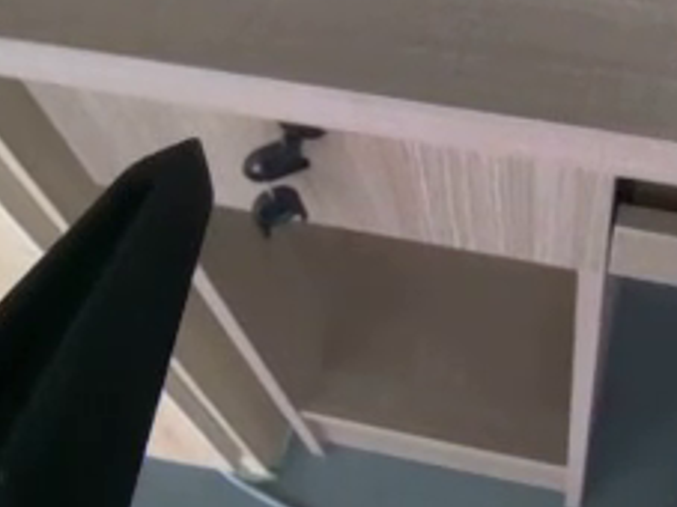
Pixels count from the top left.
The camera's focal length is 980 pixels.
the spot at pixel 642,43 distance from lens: 38 cm
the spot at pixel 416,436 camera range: 92 cm
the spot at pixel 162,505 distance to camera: 105 cm
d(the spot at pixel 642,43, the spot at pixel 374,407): 61 cm
